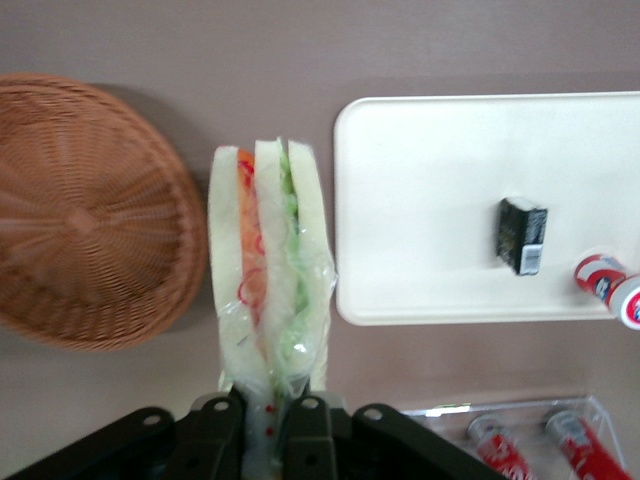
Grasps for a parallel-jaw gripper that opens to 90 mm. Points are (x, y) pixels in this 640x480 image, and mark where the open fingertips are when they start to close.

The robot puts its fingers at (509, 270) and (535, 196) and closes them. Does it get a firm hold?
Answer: Yes

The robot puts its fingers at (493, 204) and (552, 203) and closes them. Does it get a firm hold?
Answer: Yes

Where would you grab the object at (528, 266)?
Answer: [[487, 236], [549, 235]]

